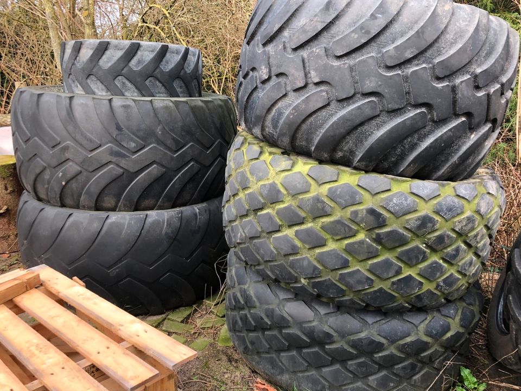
the pallet plank near (115, 319) camera depth: 2.90 m
true width of the pallet plank near (115, 319): 0.11 m
